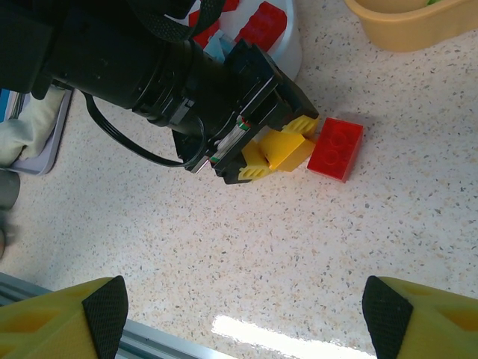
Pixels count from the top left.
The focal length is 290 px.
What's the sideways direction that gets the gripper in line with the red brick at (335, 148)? Right.
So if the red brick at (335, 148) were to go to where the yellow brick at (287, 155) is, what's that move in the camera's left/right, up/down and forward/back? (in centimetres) 3.9 cm to the left / 0.5 cm down / 1.1 cm forward.
